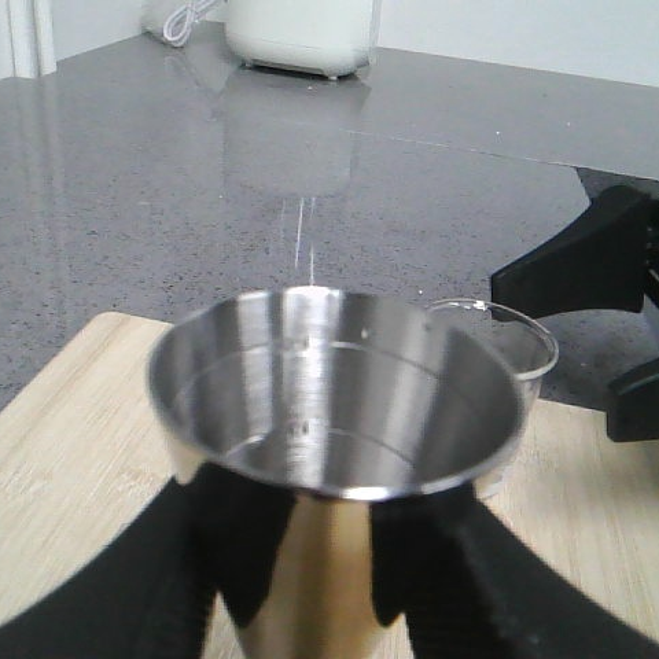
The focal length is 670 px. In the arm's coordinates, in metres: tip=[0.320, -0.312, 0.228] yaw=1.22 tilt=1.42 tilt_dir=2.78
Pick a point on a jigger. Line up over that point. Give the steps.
Jigger: at (338, 413)
Going straight down, the gripper lands at: (315, 494)
Offset right in the picture ~ 0.002 m
Offset up in the picture ~ 0.003 m
Picture right, in the arm's axes = (cos(yaw), sin(yaw)) = (cos(1.22), sin(1.22)) = (0.344, 0.939)
Picture up, in the arm's axes = (-sin(yaw), cos(yaw)) = (-0.939, 0.344)
Move = offset right * picture right + offset up * picture up = 0.002 * (0.344, 0.939) + 0.003 * (-0.939, 0.344) = (-0.002, 0.003) m
Goal = tip + move = (0.320, -0.312) + (-0.002, 0.003) = (0.318, -0.309) m
Distance to move = sqrt((-0.002)**2 + 0.003**2) = 0.004 m
Lined up before the move (within 0.02 m)? 0.004 < 0.02, so yes
